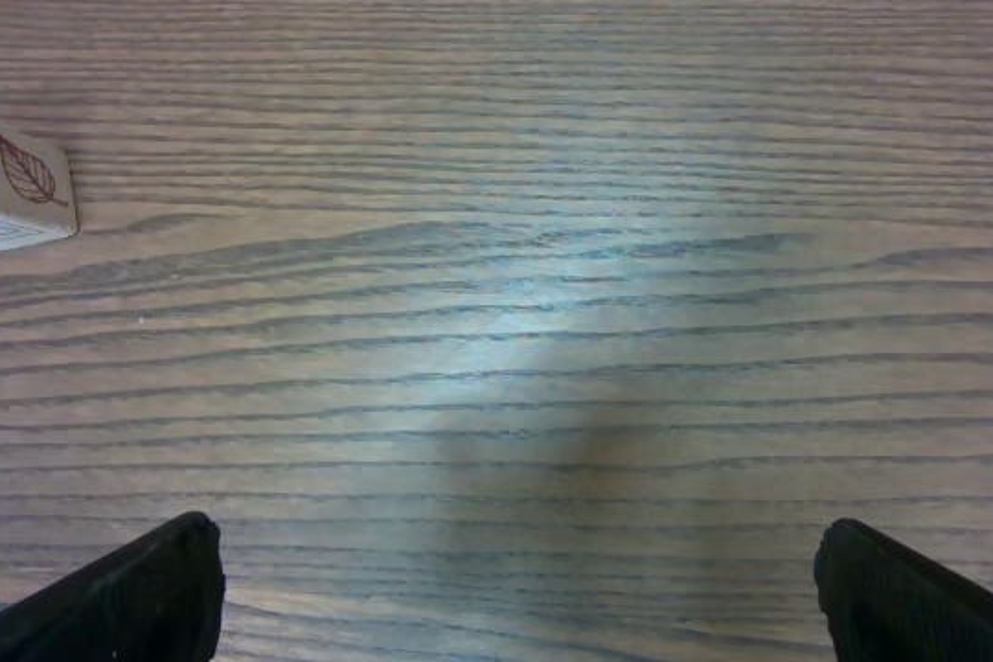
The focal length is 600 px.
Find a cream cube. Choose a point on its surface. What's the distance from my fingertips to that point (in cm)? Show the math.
Where the fingertips would meet: at (532, 547), depth: about 9.5 cm
Cream cube: at (13, 205), depth: about 17.5 cm
Forward = object depth - fingertip depth = 17.5 - 9.5 = 8.0 cm
Right of the fingertips: about -15.4 cm
Down from the fingertips: about -7.1 cm
Total distance = sqrt(forward^2 + right^2 + down^2) = sqrt(8.0^2 + (-15.4)^2 + (-7.1)^2) = 18.8 cm
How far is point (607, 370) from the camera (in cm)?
18.2
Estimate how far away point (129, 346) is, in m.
0.194
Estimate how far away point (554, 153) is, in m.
0.186
